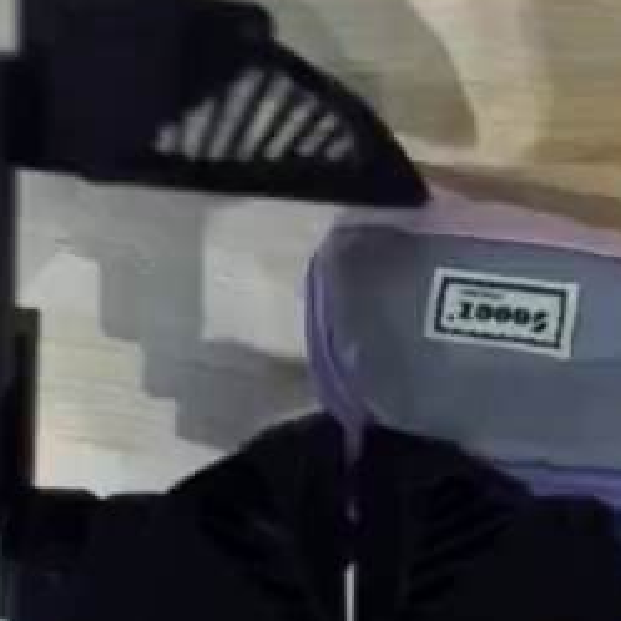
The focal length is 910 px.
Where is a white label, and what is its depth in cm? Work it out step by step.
Position in the image: (510, 312)
Opposite edges: (431, 300), (574, 321)
Size in the image = √((574 − 431)² + (321 − 300)²) = 145 px
Actual size ≈ 3.8 cm
Depth = focal length × actual size ÷ size in the image = 910 × 3.8 ÷ 145 = 23.8 cm
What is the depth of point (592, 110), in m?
0.273
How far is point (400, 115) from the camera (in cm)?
28.5
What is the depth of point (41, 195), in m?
0.324
